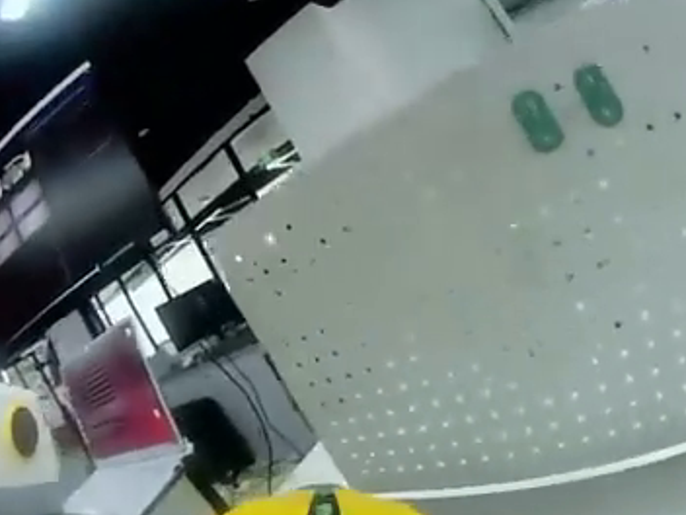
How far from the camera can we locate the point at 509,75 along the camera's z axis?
0.831 feet

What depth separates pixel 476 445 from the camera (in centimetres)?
35.8

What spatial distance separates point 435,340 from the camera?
1.134ft

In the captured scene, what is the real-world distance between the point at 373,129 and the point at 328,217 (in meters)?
0.087

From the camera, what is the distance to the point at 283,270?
0.399m

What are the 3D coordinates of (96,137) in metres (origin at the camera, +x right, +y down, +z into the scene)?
(-0.383, -0.200, 0.548)

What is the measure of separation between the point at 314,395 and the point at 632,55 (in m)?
0.438

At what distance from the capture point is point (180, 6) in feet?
6.736

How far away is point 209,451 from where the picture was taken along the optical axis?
2336mm

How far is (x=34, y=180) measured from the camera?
546 mm

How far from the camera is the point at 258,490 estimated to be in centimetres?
212.0

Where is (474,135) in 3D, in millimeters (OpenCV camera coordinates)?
(95, -89, 280)

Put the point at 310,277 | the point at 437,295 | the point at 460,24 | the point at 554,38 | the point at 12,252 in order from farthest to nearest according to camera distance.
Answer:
the point at 460,24, the point at 12,252, the point at 310,277, the point at 437,295, the point at 554,38

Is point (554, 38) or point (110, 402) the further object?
point (110, 402)

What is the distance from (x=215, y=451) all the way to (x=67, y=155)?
2.324 metres

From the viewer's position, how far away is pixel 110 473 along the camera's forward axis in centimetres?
64.9

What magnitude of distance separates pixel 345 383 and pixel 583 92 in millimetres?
342

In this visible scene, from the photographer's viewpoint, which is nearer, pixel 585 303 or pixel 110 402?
pixel 585 303

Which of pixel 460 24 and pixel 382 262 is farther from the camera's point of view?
pixel 460 24

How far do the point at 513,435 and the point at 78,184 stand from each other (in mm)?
679

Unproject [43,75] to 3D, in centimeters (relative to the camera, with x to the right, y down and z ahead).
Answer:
(-176.7, -117.0, 183.1)

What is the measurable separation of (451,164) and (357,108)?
8.458ft

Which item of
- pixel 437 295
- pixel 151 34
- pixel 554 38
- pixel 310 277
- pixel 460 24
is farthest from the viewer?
pixel 460 24
